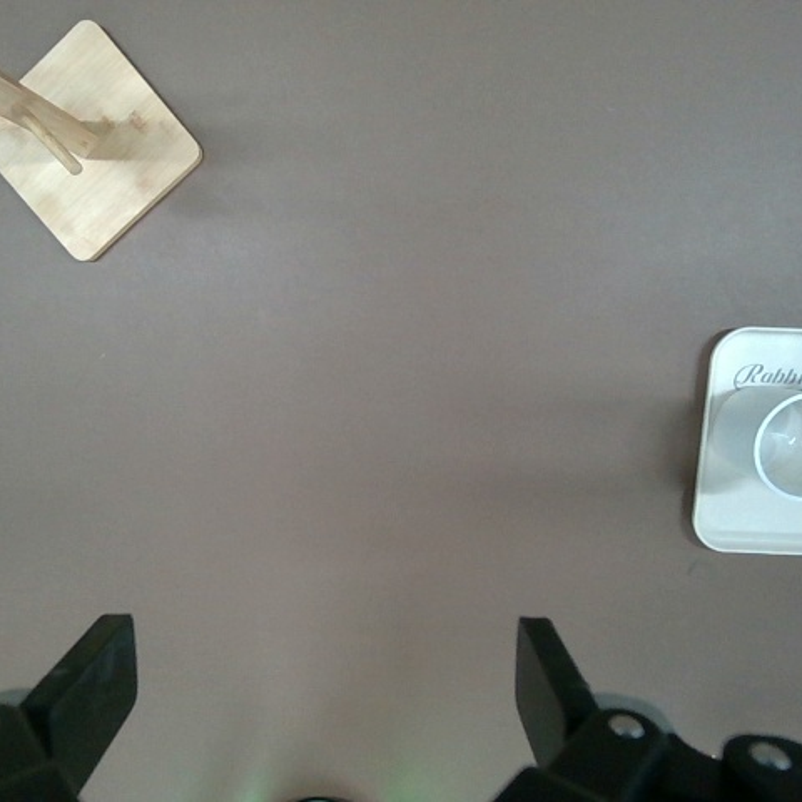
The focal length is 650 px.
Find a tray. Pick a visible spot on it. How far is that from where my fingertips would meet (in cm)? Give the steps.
Where the fingertips would meet: pixel (325, 653), depth ≈ 16.4 cm
Tray: pixel (741, 517), depth ≈ 63.7 cm
Forward = object depth − fingertip depth = 63.7 − 16.4 = 47.3 cm
Right of the fingertips ≈ 38.1 cm
Down from the fingertips ≈ 4.6 cm
Distance = √(forward² + right² + down²) = √(47.3² + 38.1² + 4.6²) = 60.9 cm
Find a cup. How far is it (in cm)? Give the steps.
Location: (801, 441)
Opposite edges: (791, 388), (791, 498)
Size in pixels = 498 − 388 = 110 px
Real size ≈ 9.8 cm
Depth = focal length × real size ÷ size in pixels = 650 × 9.8 ÷ 110 = 57.9 cm
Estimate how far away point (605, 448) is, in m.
0.635
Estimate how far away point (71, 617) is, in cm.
68.2
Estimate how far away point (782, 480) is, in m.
0.595
